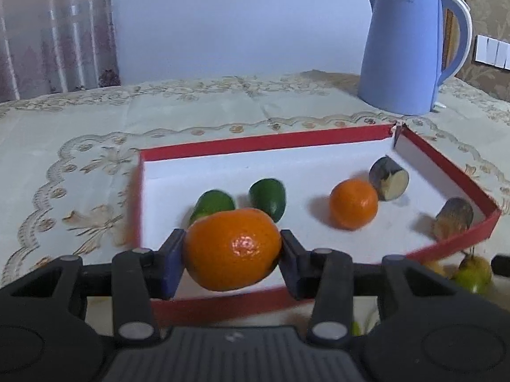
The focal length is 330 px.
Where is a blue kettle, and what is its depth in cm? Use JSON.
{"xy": [402, 78], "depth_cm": 50.1}
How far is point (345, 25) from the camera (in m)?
1.038
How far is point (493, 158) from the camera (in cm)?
38.3
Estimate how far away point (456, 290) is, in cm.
6.5
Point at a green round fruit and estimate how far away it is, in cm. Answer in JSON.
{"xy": [266, 194], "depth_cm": 27.0}
